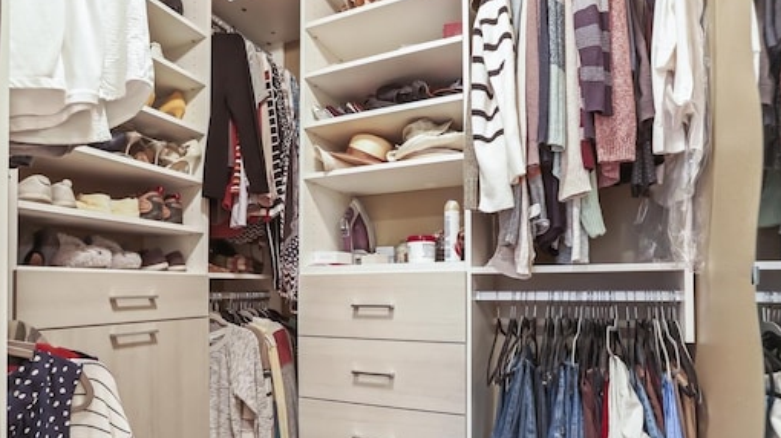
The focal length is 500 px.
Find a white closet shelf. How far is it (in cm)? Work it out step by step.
Location: (596, 268)
Edge pixels: (472, 271), (688, 267)
Size in pixels = √((688 - 472)² + (271 - 267)²) = 216 px
True size ≈ 75.2 cm
Distance = focal length · true size / size in pixels = 500 · 75.2 / 216 = 174.1 cm
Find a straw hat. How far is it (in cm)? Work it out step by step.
Location: (357, 152)
Edge pixels: (322, 160), (392, 144)
Size in pixels = √((392 - 322)² + (160 - 144)²) = 72 px
True size ≈ 30.3 cm
Distance = focal length · true size / size in pixels = 500 · 30.3 / 72 = 210.4 cm
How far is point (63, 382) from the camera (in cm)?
120.2
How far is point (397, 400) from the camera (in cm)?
189.6
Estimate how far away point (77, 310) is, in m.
1.668
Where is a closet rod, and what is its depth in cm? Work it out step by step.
Location: (581, 296)
Edge pixels: (475, 296), (683, 296)
Size in pixels = 683 - 475 = 208 px
True size ≈ 73.0 cm
Distance = focal length · true size / size in pixels = 500 · 73.0 / 208 = 175.5 cm
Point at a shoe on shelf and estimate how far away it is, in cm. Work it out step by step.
Location: (80, 253)
Edge pixels: (57, 248), (111, 261)
Size in pixels = √((111 - 57)² + (261 - 248)²) = 56 px
True size ≈ 19.5 cm
Distance = focal length · true size / size in pixels = 500 · 19.5 / 56 = 174.1 cm
